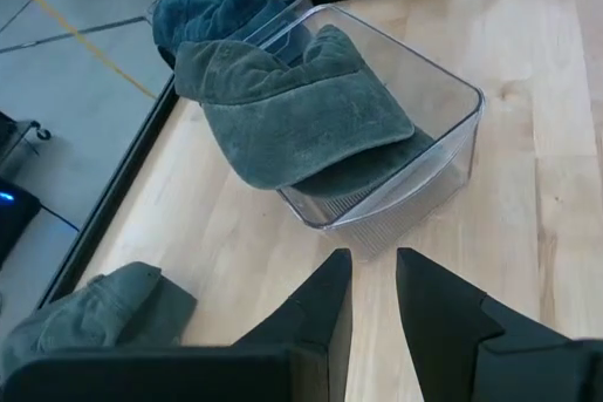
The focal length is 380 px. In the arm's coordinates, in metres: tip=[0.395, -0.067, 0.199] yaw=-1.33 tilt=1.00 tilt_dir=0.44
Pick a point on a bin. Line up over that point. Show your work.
Bin: at (423, 174)
Where the gripper would land: (431, 382)
Gap right in the image ≈ 0.019 m (as if seen from straight overhead; perspective puts the point's pixel left of the landing spot)
Gap up in the image ≈ 0.119 m
Image right, in the arm's axes = (cos(yaw), sin(yaw)) = (cos(-1.33), sin(-1.33)) = (0.238, -0.971)
Image up, in the arm's axes = (-sin(yaw), cos(yaw)) = (0.971, 0.238)
Move = gap right × image right + gap up × image up = 0.019 × (0.238, -0.971) + 0.119 × (0.971, 0.238) = (0.120, 0.010) m
New position = tip + move = (0.395, -0.067) + (0.120, 0.010) = (0.515, -0.057) m
Length of the move = √(0.120² + 0.010²) = 0.120 m
Lined up before the move (within 0.02 m)? 0.120 ≥ 0.02, so no
